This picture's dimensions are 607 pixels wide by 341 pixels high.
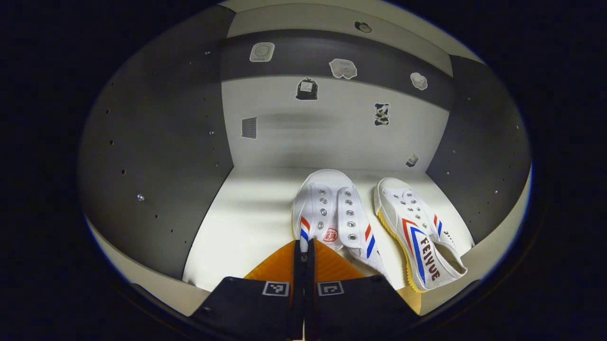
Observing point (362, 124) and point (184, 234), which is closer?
point (184, 234)

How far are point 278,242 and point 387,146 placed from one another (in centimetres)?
29.7

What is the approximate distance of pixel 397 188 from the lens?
226mm

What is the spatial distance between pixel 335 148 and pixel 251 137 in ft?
0.565

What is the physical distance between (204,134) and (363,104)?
0.906 feet

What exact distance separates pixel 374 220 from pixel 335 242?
100mm

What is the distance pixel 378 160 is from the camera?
31.7 centimetres

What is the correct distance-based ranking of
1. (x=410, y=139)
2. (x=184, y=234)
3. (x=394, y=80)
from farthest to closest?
1. (x=410, y=139)
2. (x=394, y=80)
3. (x=184, y=234)

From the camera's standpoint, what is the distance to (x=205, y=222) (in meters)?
0.186

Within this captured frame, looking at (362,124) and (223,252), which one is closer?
(223,252)

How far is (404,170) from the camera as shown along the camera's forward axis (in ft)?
1.087

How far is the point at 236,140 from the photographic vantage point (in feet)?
0.933

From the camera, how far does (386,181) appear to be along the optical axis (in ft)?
0.791

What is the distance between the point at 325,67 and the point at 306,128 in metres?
0.135

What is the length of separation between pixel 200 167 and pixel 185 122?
3.16 inches

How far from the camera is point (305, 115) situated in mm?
255

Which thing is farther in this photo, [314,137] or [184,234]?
[314,137]

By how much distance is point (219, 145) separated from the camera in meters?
0.248

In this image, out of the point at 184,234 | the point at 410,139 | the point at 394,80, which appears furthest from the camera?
the point at 410,139

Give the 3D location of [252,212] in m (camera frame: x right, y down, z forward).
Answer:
(-0.077, 0.070, 0.217)

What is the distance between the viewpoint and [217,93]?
7.94 inches

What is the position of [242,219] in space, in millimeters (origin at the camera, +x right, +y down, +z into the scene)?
(-89, 80, 203)

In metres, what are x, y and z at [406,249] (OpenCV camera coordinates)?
(0.131, 0.111, 0.135)
